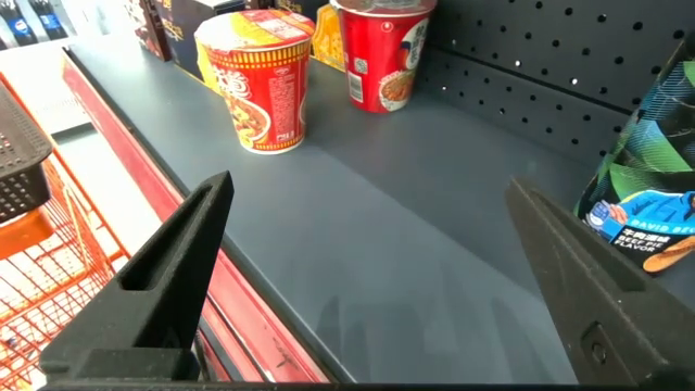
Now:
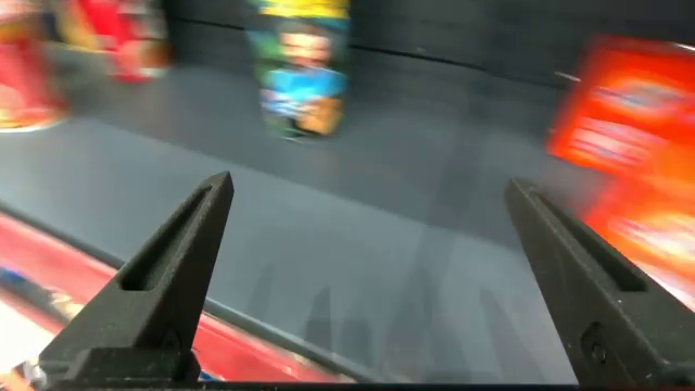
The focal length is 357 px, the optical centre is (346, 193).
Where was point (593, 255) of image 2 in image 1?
on the gripper
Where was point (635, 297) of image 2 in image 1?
on the gripper
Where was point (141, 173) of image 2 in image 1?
[380, 240]
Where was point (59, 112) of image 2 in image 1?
[293, 133]
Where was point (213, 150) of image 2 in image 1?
[464, 230]
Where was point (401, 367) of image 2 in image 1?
out of view
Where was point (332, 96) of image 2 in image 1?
hidden
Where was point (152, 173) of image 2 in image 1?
[393, 244]
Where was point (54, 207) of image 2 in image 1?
[289, 263]
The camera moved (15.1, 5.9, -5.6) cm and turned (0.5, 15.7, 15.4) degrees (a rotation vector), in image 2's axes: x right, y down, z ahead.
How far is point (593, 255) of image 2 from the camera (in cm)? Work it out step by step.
Match in image 1: it moves with the camera, so can't triangulate
Depth ≈ 8.7 cm
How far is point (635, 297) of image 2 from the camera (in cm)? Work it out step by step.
Match in image 1: it moves with the camera, so can't triangulate
Depth ≈ 7.4 cm
